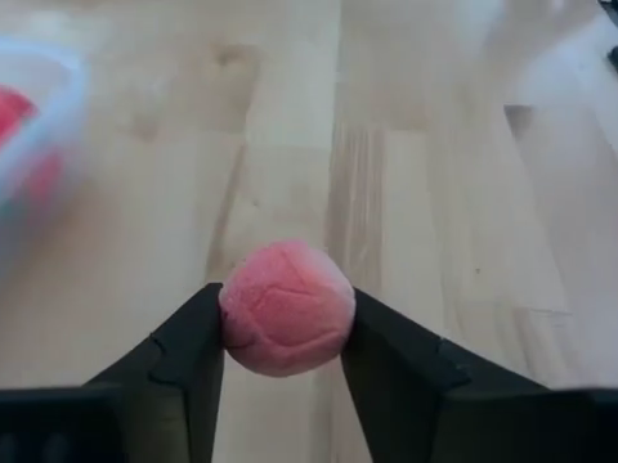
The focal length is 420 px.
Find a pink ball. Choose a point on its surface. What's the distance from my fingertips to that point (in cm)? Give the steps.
Where the fingertips would meet: at (287, 307), depth ≈ 11.0 cm
Pink ball: at (287, 309), depth ≈ 8.7 cm
Forward = object depth - fingertip depth = 8.7 - 11.0 = -2.3 cm
Right of the fingertips ≈ -0.2 cm
Down from the fingertips ≈ -0.4 cm
Total distance = √(forward² + right² + down²) = √((-2.3)² + (-0.2)² + (-0.4)²) = 2.3 cm
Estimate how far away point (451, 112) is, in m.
0.233
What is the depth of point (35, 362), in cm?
14.8
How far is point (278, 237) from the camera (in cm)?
18.0
